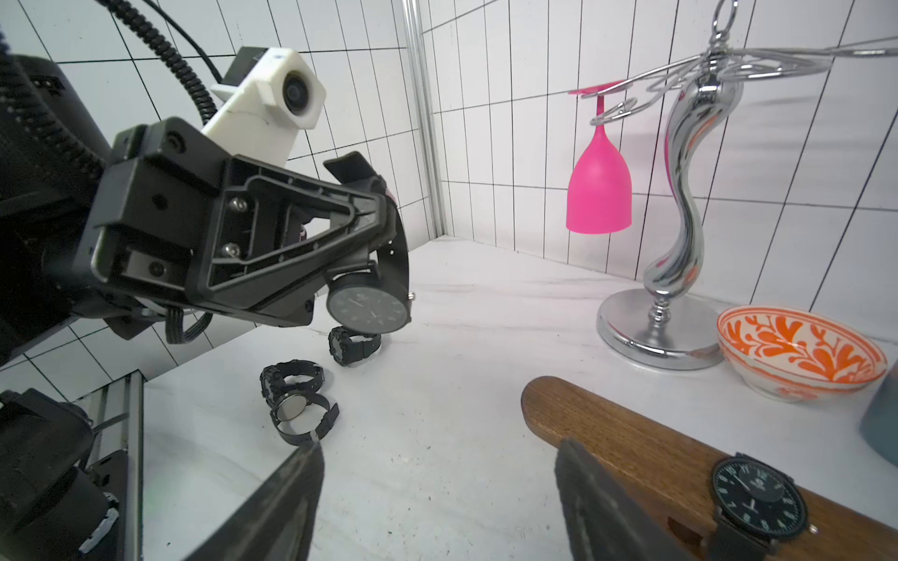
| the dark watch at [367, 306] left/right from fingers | left by 35 mm |
